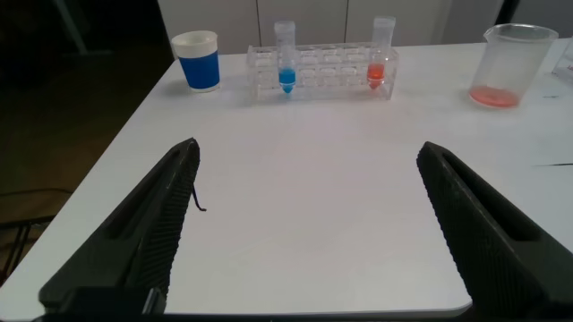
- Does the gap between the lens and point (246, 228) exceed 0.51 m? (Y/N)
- N
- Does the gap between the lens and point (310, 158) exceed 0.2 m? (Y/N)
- Y
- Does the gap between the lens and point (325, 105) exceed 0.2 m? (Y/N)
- Y
